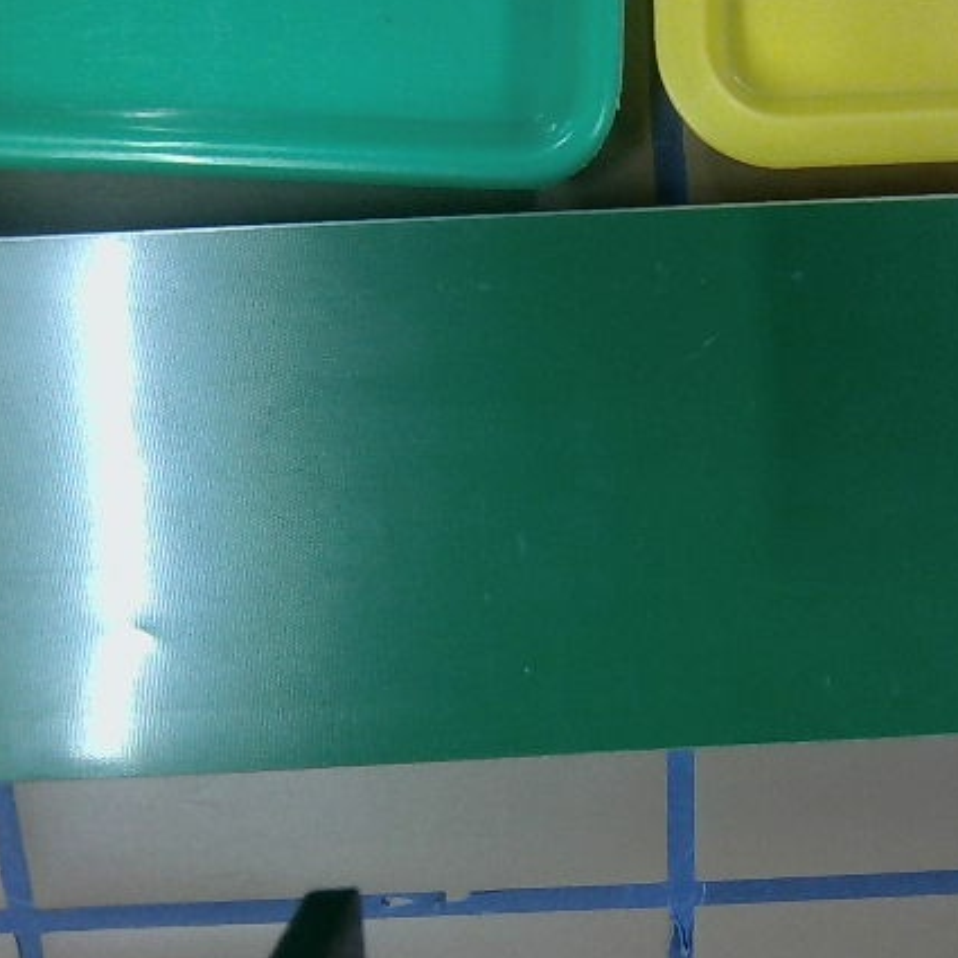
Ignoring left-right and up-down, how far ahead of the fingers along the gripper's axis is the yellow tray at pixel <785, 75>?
0.184 meters

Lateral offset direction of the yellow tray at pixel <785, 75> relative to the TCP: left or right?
right

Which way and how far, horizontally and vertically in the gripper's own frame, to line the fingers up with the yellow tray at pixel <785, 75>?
0.046 meters right; 0.178 meters up

